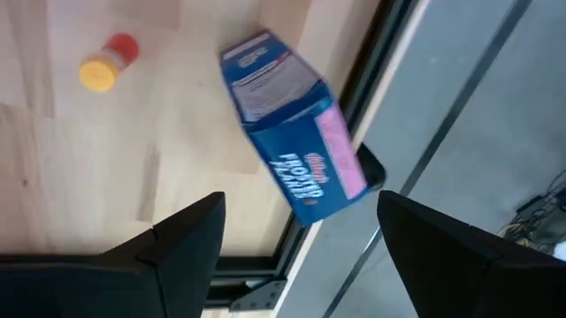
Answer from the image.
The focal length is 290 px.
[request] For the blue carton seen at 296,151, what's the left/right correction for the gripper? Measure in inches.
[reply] left 0.2
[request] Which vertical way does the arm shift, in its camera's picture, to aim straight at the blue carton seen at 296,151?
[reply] up
